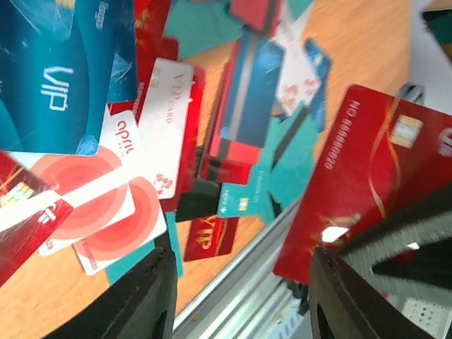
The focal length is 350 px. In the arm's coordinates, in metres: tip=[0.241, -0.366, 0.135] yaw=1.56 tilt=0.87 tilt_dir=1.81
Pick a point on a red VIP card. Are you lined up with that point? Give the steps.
Red VIP card: at (8, 210)
Where the gripper would land, going straight down: (57, 167)
Error right in the image ≈ -0.023 m
Error up in the image ≈ -0.016 m
Image right, in the arm's axes = (cos(yaw), sin(yaw)) = (cos(1.56), sin(1.56)) = (0.011, 1.000)
Image up, in the arm's axes = (-sin(yaw), cos(yaw)) = (-1.000, 0.011)
Move = error right × image right + error up × image up = -0.023 × (0.011, 1.000) + (-0.016) × (-1.000, 0.011) = (0.016, -0.023) m
New position = tip + move = (0.241, -0.366) + (0.016, -0.023) = (0.257, -0.389) m
Distance to move = √(0.016² + (-0.023)²) = 0.028 m
Lined up (within 0.02 m)? 0.028 ≥ 0.02, so no
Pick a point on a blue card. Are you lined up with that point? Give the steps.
Blue card: at (48, 55)
Where the gripper would land, going straight down: (57, 167)
Error right in the image ≈ 0.002 m
Error up in the image ≈ 0.054 m
Image right, in the arm's axes = (cos(yaw), sin(yaw)) = (cos(1.56), sin(1.56)) = (0.011, 1.000)
Image up, in the arm's axes = (-sin(yaw), cos(yaw)) = (-1.000, 0.011)
Move = error right × image right + error up × image up = 0.002 × (0.011, 1.000) + 0.054 × (-1.000, 0.011) = (-0.054, 0.003) m
New position = tip + move = (0.241, -0.366) + (-0.054, 0.003) = (0.187, -0.363) m
Distance to move = √((-0.054)² + 0.003²) = 0.054 m
Lined up (within 0.02 m)? 0.054 ≥ 0.02, so no
